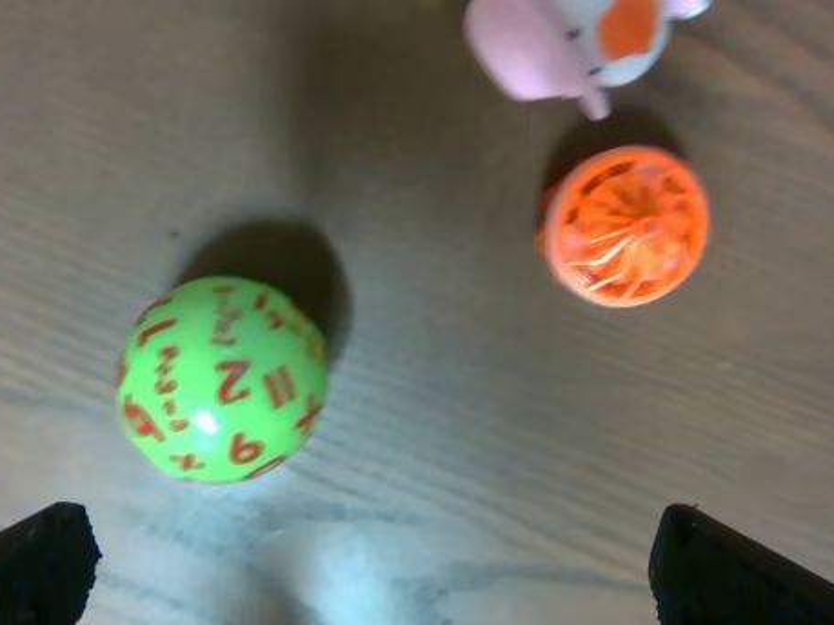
how much further forward from the fingertips to the pink-and-white toy seen at (562, 48)
Estimated 10.9 cm.

how much further forward from the fingertips to the orange disc toy seen at (625, 218)
Estimated 11.3 cm.

How far must the end effector travel sideways and vertically to aim directly at the pink-and-white toy seen at (562, 48)?
5.6 cm to the right and 7.0 cm up.

As viewed from the wrist camera, by how much is the orange disc toy seen at (625, 218) above or below the gripper's line?
Move 2.1 cm up.

Should the hand be moved left or right to match up with the orange disc toy seen at (625, 218)?
The orange disc toy seen at (625, 218)? right.

